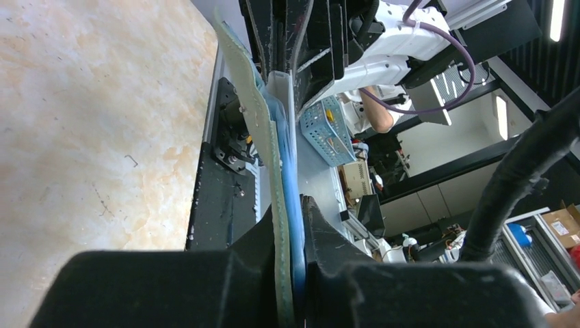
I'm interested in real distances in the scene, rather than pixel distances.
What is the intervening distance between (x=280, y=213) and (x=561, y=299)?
399.6 cm

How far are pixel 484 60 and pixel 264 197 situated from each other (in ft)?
2.500

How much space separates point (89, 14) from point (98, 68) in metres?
0.075

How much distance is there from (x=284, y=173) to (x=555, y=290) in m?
4.020

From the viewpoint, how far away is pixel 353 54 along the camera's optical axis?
1.067ft

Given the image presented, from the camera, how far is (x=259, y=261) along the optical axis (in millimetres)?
74

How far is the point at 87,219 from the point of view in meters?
0.238

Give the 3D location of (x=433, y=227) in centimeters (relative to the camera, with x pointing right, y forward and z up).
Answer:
(195.8, 415.9, -89.4)

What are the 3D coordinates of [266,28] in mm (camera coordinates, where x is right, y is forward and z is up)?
(-16, 170, 79)

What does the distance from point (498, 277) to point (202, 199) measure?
36.5 cm

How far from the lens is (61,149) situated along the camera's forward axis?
0.795 feet

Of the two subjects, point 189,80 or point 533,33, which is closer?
point 189,80

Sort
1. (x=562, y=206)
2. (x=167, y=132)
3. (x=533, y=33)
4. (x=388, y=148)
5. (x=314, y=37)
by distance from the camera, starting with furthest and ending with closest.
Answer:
(x=388, y=148), (x=562, y=206), (x=533, y=33), (x=167, y=132), (x=314, y=37)

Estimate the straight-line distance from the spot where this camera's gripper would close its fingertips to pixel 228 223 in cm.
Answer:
26.5

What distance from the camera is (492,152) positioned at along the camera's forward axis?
399.4cm

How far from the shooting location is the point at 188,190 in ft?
1.171

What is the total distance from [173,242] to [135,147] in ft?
0.353

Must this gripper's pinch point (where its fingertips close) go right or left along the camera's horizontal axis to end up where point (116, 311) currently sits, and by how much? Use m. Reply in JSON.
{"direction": "left", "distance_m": 0.019}

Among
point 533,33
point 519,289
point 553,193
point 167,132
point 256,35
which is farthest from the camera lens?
point 553,193

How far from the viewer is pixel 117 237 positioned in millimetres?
256

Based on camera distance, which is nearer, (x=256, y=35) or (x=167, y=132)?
(x=256, y=35)

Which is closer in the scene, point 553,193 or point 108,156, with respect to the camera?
point 108,156

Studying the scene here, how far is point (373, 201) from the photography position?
9.883 ft

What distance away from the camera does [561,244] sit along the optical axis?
2955mm

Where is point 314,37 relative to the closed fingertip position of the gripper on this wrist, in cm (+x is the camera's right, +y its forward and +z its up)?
(1.3, 5.3, 10.6)

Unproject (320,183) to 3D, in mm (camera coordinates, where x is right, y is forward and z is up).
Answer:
(69, 801, -53)

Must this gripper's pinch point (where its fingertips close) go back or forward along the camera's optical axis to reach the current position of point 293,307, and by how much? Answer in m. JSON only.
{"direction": "back", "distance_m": 0.075}
